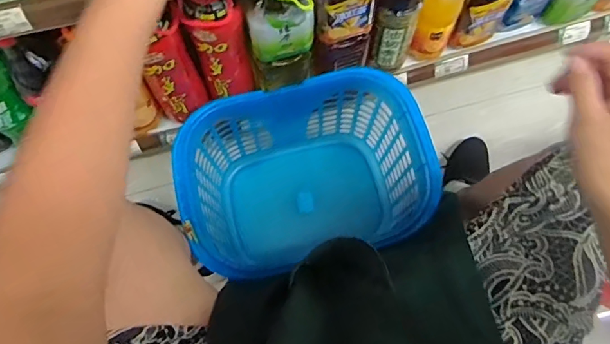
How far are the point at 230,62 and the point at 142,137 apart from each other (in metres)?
0.24

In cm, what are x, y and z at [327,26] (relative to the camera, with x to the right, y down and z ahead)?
(3.5, -22.4, 74.2)

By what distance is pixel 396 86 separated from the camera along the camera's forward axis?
814mm

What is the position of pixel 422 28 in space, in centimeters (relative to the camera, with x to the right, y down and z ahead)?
(20.9, -25.6, 85.6)

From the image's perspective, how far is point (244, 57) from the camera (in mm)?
784

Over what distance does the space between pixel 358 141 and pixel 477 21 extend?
32.6cm

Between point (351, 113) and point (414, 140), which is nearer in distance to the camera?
point (414, 140)

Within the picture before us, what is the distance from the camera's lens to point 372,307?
46.0cm

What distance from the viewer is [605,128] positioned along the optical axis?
401 millimetres

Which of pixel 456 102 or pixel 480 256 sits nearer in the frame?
pixel 480 256

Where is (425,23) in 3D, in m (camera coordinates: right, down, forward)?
(0.212, -0.261, 0.846)

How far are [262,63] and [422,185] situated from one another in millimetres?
329

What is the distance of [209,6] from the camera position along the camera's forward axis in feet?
2.20

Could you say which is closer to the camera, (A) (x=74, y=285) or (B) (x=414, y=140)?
(A) (x=74, y=285)

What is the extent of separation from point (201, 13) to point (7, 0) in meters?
0.23

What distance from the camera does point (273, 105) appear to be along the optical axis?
0.87 metres

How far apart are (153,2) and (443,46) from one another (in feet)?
2.27

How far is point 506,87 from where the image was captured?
3.614ft

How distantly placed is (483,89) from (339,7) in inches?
21.69

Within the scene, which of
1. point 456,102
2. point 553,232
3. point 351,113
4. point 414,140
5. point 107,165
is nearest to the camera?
point 107,165

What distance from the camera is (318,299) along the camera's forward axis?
1.586 feet

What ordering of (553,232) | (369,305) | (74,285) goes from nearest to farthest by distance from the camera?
(74,285) < (369,305) < (553,232)

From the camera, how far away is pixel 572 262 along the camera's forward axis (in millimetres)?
513
